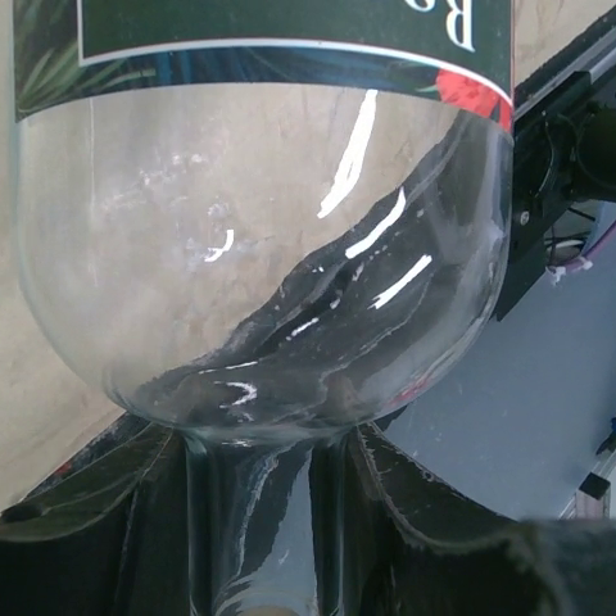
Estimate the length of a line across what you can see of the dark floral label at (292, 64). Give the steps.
Real span ~ 7.2 cm
Edges: (16, 64), (510, 64)
Apparent span = 510 - 16 = 494 px
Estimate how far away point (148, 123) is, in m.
0.067
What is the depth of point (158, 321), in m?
0.074
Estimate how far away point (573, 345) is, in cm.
52.4
